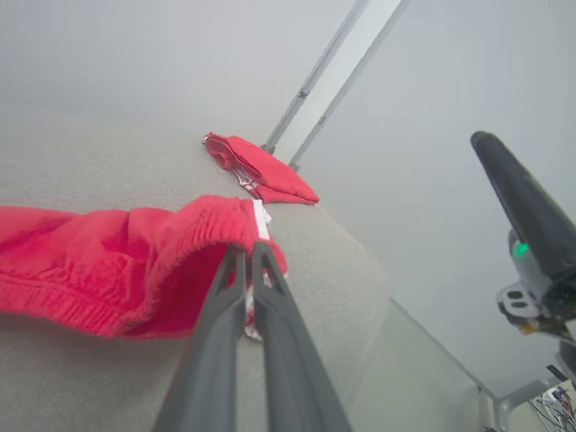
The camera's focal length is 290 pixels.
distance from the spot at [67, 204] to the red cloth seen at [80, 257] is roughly 4.4 in
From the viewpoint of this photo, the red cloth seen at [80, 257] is 5.9 in away.
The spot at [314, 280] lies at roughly 15.3 in from the camera.
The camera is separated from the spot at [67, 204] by 9.0 in.
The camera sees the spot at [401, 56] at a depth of 42.8 in.
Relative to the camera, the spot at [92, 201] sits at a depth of 9.8 in.
